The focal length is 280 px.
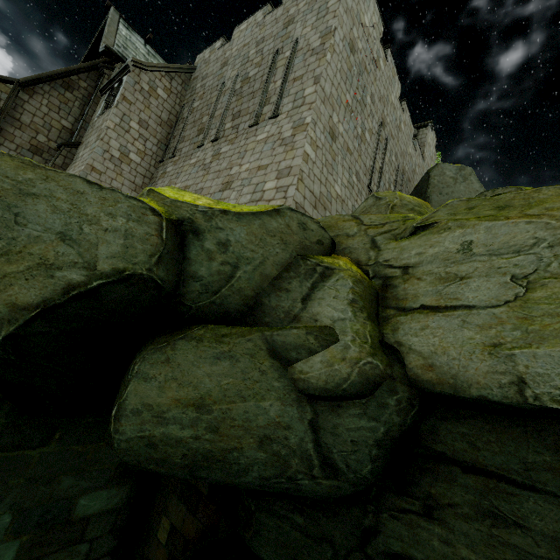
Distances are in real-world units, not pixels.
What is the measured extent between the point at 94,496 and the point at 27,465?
1.49 metres

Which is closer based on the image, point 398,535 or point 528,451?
point 528,451

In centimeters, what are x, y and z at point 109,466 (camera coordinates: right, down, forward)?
(-336, 369, 552)

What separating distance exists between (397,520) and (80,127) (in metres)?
19.7

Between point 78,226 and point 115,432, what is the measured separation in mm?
2226

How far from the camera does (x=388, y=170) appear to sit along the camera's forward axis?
14336 millimetres

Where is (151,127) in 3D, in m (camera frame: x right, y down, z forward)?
(-6.47, -7.70, 14.12)

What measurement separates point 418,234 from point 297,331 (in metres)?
2.30

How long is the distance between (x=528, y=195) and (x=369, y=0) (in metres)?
13.1

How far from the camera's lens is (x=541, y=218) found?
2.92 m

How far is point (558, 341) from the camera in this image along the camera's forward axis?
86.2 inches

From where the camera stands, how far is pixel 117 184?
1285cm

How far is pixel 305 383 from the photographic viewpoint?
11.0 ft

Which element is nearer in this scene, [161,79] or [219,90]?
[219,90]

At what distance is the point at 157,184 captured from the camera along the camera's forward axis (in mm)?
12953

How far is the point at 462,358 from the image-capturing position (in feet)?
8.90

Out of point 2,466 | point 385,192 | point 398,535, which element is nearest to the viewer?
point 398,535

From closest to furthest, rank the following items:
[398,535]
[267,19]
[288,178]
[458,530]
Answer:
[458,530] → [398,535] → [288,178] → [267,19]

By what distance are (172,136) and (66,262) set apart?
46.5ft

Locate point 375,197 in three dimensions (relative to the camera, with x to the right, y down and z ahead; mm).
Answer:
(2109, -1820, 6164)

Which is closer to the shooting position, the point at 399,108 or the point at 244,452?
the point at 244,452

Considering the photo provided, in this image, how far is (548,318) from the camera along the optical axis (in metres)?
2.39

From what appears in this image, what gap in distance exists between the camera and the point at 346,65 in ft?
33.3
